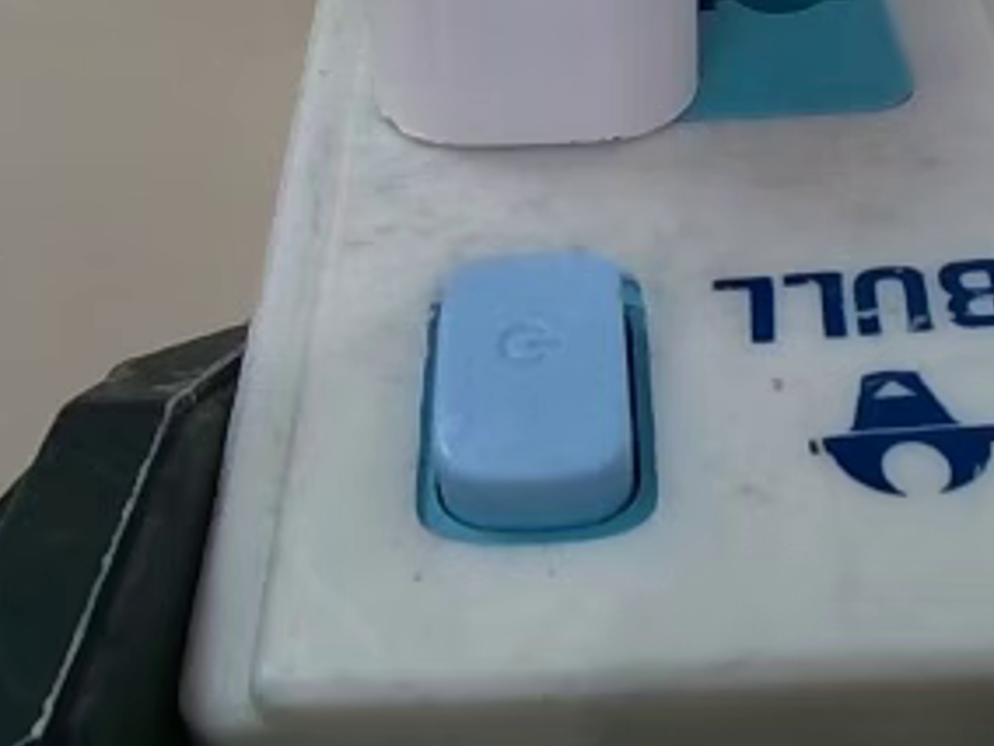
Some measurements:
Between the power strip at (943, 597) and the blue switch at (533, 369), the distance is 2.4 cm.
For the blue switch at (533, 369), the width is 1.1 cm.
